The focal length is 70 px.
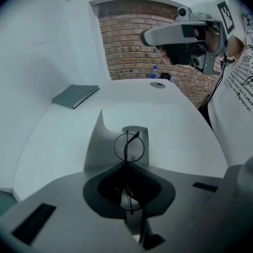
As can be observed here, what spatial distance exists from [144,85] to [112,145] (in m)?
0.29

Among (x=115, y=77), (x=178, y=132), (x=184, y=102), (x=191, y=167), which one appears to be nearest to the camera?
(x=191, y=167)

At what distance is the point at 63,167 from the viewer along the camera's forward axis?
11.2 cm

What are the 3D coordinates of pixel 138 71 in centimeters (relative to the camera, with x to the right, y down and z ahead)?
(15.4, -67.6, 78.7)

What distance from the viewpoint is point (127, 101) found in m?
0.23

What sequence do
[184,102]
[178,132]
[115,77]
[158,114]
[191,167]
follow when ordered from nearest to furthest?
[191,167] < [178,132] < [158,114] < [184,102] < [115,77]

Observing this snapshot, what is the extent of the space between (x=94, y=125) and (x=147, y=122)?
0.417ft

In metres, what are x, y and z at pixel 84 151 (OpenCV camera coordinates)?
(-0.084, 0.049, 0.134)

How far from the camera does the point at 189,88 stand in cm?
93.4

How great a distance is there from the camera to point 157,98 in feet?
0.76

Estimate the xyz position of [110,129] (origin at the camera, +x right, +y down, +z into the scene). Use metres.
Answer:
(-0.036, 0.007, 0.163)

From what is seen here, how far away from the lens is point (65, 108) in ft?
0.79

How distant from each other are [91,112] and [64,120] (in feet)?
0.32

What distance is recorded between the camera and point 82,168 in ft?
0.36

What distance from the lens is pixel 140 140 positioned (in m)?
0.14

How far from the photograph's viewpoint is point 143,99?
0.23m

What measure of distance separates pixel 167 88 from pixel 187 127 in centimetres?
21.2

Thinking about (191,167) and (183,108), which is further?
(183,108)

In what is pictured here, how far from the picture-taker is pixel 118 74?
32.03 inches

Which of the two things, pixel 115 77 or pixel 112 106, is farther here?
pixel 115 77

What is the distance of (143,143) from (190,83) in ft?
4.63

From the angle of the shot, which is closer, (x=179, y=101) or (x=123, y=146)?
(x=123, y=146)

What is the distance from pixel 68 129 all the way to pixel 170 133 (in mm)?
253
